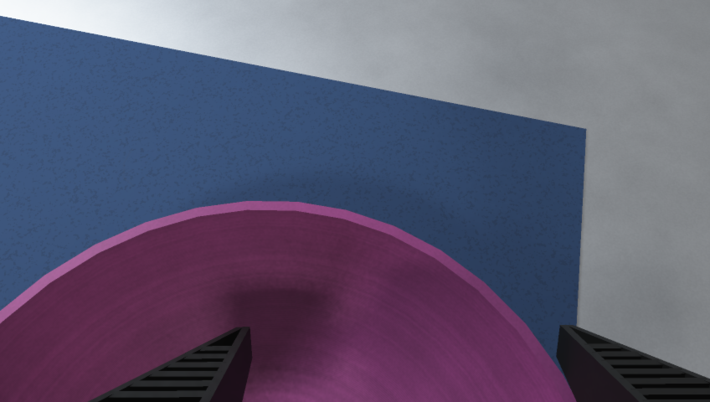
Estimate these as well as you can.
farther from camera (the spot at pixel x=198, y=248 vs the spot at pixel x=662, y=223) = spot at pixel x=662, y=223
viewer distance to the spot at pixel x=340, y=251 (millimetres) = 162
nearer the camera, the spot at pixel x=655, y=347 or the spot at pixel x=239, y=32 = spot at pixel x=655, y=347
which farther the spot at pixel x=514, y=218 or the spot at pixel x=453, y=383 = spot at pixel x=514, y=218
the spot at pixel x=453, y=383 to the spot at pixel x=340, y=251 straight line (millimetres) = 50
